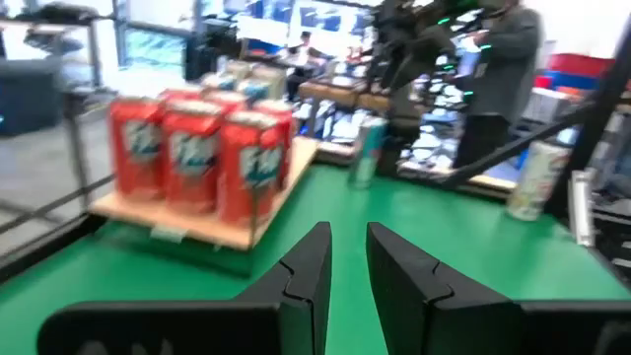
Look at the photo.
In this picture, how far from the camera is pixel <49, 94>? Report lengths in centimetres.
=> 259.3 cm
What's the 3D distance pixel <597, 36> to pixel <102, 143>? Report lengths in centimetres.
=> 532.4 cm
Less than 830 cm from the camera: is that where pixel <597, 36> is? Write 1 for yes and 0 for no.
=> 1
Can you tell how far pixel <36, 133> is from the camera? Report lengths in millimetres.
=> 2511 mm
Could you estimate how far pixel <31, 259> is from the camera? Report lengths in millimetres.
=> 325 mm
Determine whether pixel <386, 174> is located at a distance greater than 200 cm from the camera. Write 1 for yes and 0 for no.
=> 0
